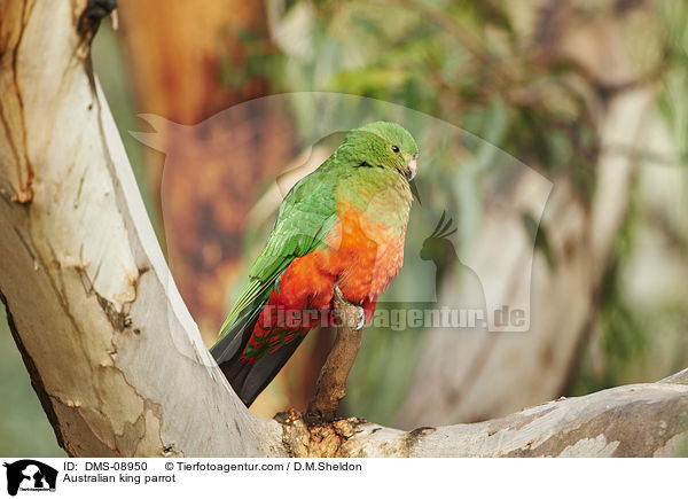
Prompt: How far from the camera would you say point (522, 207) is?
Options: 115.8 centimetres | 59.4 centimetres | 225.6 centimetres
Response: 115.8 centimetres

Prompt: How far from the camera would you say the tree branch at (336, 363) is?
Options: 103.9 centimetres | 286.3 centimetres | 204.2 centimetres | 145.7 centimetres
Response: 103.9 centimetres

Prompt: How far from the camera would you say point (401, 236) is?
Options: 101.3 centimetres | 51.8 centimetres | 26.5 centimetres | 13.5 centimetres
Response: 101.3 centimetres

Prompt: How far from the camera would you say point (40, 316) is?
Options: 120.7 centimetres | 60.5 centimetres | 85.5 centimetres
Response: 85.5 centimetres

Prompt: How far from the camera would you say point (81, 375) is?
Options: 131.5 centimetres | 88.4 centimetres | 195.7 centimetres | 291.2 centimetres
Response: 88.4 centimetres

